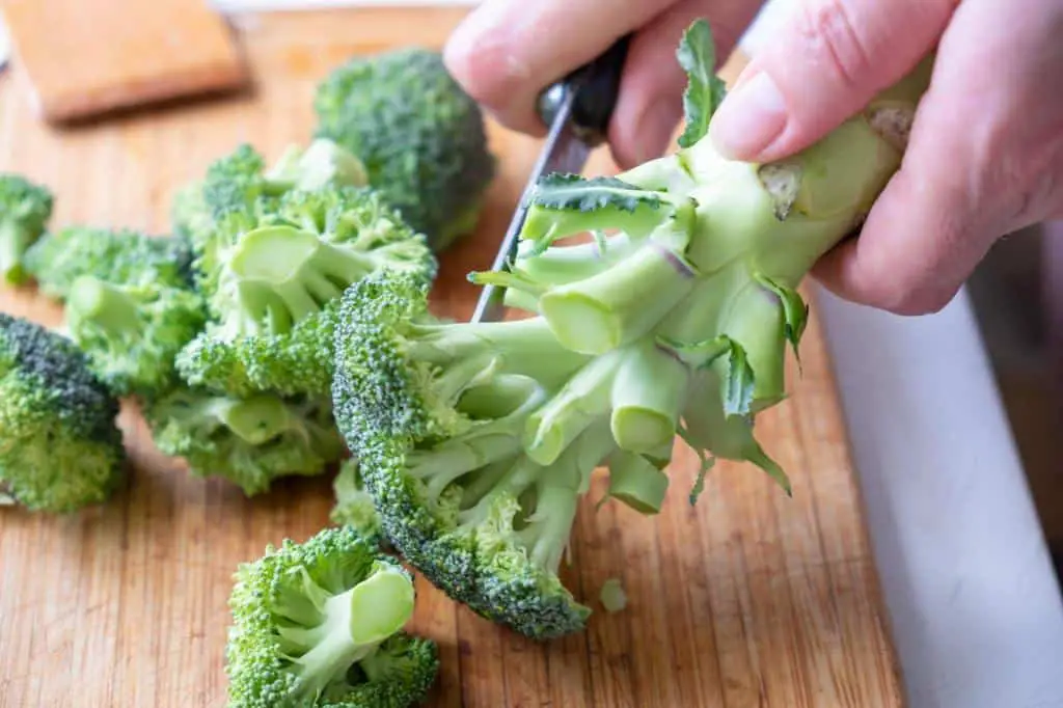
Q: How long do you think the small broccoli piece located at [295, 290] is? Report lengths in centimetres. Digits only.
A: 5.4
Q: Where along the depth axis is the small broccoli piece located at [295, 290], counting from the camera? Report lengths in centimetres. Digits only.
A: 39.3
Q: Distance from camera: which is greater, the broccoli located at [596, 352] or the black knife handle located at [589, 93]?
A: black knife handle
Q: What would the broccoli located at [596, 352] measure tip to tip? Report lengths in centimetres. Digits only.
A: 14.0
Q: What's the spatial distance between the black knife handle located at [589, 93] and the broccoli stem located at [497, 348]? Report lengths in centimetres. Digits only.
A: 8.7
